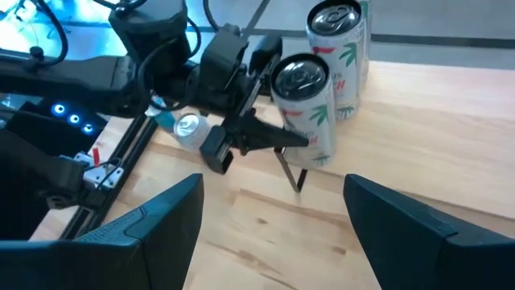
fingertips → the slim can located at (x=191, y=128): 41.0 cm
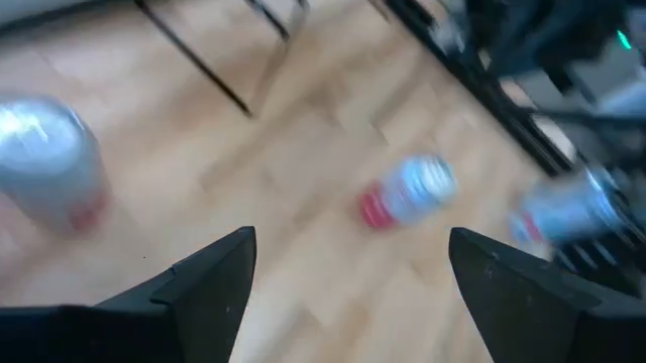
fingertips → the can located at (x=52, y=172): 21.1 cm
